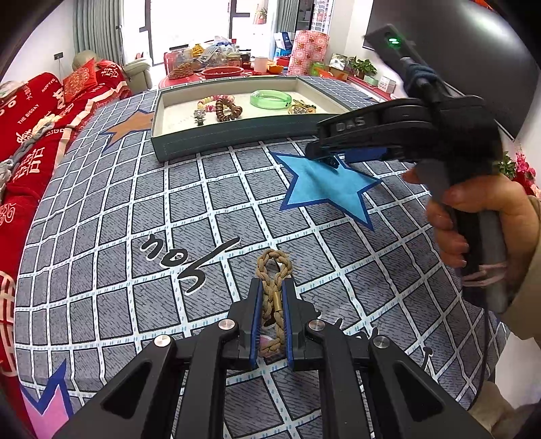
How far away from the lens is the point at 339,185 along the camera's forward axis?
209mm

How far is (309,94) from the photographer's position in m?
0.35

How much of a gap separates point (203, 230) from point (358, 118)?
0.14 metres

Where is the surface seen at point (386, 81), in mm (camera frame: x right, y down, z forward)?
(1167, -1535, 1495)

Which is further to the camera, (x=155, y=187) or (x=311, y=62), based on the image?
(x=311, y=62)

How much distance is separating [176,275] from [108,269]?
0.07 meters

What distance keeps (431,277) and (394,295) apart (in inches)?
2.11

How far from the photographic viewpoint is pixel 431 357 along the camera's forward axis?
4.29 inches

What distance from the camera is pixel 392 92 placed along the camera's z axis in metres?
1.56

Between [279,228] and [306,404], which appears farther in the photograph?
[279,228]

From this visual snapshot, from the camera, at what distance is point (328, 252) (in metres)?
0.16

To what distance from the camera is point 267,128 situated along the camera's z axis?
23.0 centimetres

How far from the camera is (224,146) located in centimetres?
23.1

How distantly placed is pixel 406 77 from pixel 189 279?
201mm

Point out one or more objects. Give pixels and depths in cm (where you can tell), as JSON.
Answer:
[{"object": "braided tan bracelet", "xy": [273, 270]}, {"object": "grey checked cloth", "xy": [118, 220], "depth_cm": 16.0}]

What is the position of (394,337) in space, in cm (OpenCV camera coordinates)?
(9.0, 7.9, 12.1)

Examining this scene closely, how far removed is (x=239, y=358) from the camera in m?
0.06

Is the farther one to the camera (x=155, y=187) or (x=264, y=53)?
(x=264, y=53)
